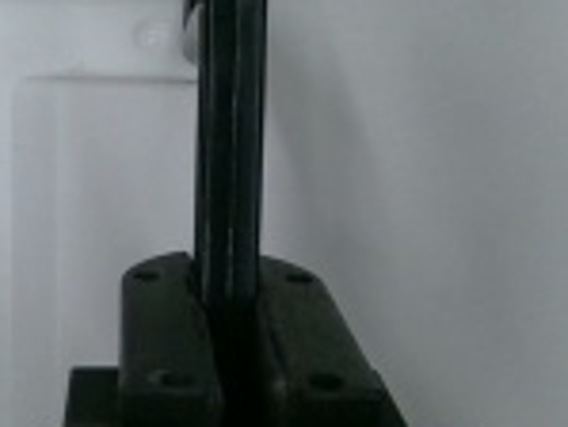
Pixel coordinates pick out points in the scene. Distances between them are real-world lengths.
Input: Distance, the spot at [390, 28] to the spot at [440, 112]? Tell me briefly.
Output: It comes to 2.0 cm.
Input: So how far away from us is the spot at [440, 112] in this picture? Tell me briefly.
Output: Maybe 18.4 cm.
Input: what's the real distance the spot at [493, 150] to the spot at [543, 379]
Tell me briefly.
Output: Looks like 5.2 cm.
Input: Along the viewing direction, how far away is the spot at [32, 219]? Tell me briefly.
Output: It's 16.5 cm away.
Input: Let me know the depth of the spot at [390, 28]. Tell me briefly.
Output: It's roughly 18.1 cm from the lens.
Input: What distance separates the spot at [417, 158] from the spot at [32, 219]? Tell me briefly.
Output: About 8.2 cm, straight-line.
